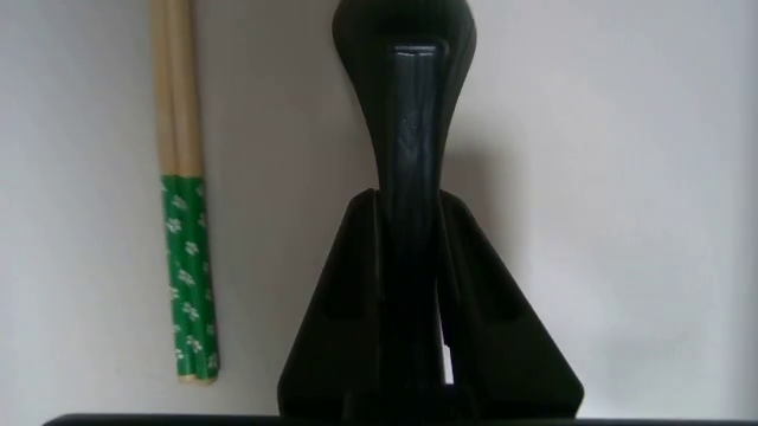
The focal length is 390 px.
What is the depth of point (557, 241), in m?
0.156
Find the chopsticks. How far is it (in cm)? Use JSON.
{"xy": [184, 237], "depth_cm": 13.7}
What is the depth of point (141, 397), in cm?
15.1
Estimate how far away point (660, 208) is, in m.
0.151
